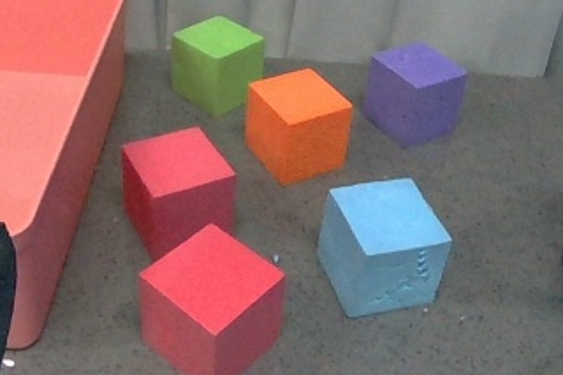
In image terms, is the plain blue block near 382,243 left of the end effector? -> no
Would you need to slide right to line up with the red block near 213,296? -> no
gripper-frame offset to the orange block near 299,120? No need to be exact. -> Move 4 cm right, 19 cm down and 38 cm forward.
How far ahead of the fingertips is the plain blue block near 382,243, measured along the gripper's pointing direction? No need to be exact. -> Something like 25 cm.
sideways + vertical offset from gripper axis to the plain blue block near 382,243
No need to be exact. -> Move 8 cm right and 21 cm down.
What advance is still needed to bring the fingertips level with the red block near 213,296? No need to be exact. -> 20 cm along the approach axis.
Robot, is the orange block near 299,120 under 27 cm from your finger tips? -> no
